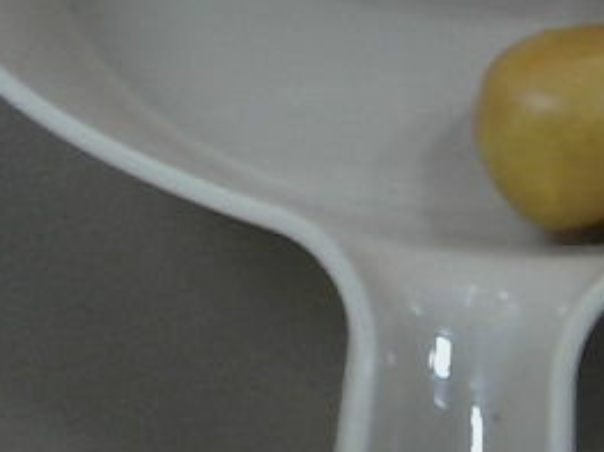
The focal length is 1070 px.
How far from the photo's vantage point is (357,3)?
0.211m

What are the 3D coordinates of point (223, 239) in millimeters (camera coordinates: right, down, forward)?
(-15, 3, 212)

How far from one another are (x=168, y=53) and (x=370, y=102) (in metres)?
0.041

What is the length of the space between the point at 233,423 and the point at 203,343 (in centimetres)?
1.6

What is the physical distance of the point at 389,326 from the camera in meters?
0.156

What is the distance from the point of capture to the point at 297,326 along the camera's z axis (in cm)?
20.9

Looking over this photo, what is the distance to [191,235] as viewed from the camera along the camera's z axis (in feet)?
0.696

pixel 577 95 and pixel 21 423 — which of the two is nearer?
pixel 577 95

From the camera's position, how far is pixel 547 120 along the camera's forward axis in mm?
167

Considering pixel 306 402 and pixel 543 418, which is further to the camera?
pixel 306 402

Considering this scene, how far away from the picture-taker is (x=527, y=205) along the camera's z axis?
0.576ft

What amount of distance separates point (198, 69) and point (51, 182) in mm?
36

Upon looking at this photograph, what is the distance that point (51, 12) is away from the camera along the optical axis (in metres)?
0.213

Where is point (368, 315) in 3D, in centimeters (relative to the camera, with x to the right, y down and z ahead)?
(1.0, 1.3, 15.7)

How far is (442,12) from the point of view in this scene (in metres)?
0.210

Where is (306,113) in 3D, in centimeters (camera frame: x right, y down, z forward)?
(0.1, -2.2, 20.9)

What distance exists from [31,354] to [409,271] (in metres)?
0.087

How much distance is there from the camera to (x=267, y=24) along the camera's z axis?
212 mm

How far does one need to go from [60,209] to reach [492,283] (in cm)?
9.5

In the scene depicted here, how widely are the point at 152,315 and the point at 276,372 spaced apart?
0.087 feet
